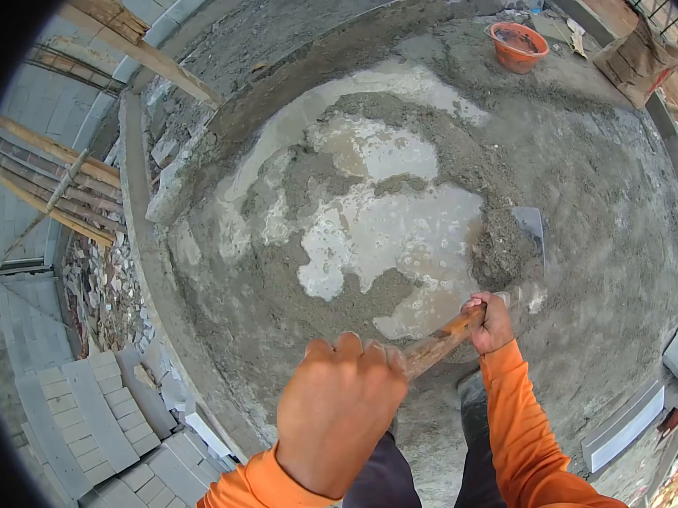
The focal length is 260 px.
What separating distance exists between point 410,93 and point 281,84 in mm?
541

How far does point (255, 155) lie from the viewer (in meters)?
1.112

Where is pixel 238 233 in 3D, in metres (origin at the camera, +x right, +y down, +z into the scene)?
(-0.460, -0.093, 1.133)

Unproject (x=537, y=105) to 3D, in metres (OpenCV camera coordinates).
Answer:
(0.838, -0.670, 0.750)

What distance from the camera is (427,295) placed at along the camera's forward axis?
78.5 centimetres

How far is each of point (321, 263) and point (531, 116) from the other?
107.6 cm

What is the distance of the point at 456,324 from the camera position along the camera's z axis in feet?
1.020

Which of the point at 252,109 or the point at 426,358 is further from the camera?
the point at 252,109

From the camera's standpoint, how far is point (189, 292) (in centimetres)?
121.2

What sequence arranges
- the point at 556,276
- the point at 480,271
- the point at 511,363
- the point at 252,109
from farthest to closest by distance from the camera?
the point at 252,109
the point at 556,276
the point at 480,271
the point at 511,363

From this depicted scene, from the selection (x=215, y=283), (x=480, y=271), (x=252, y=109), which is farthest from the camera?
(x=215, y=283)

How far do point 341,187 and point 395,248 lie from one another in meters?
0.267

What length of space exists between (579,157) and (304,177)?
3.910ft

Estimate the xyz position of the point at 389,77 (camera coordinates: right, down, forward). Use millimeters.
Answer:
(198, -783, 941)

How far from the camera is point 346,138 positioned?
2.735 ft

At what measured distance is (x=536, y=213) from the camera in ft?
1.785

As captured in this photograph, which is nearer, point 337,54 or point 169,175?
point 337,54

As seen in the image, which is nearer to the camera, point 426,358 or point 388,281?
point 426,358

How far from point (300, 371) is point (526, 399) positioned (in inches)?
13.39

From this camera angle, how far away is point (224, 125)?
94.3cm

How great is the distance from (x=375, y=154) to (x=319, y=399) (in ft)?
2.605

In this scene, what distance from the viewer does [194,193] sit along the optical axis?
3.758ft

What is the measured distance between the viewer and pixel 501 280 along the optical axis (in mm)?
662
